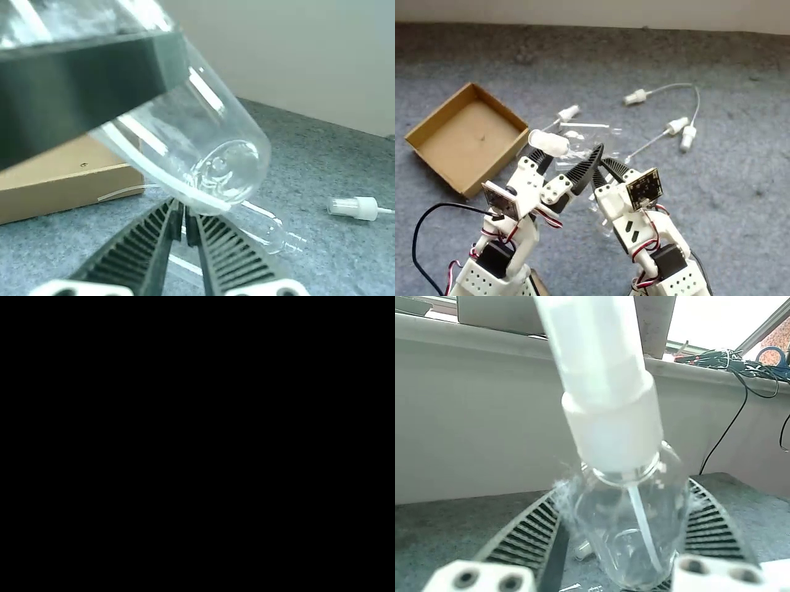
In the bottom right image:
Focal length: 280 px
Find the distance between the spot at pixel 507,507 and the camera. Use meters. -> 0.459 meters.
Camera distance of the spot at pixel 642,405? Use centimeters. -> 8.4 centimeters.
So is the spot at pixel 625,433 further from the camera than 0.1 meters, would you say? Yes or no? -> No.
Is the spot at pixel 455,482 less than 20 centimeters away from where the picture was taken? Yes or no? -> No.
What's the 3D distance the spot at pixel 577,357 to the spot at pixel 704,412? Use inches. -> 26.7 inches.
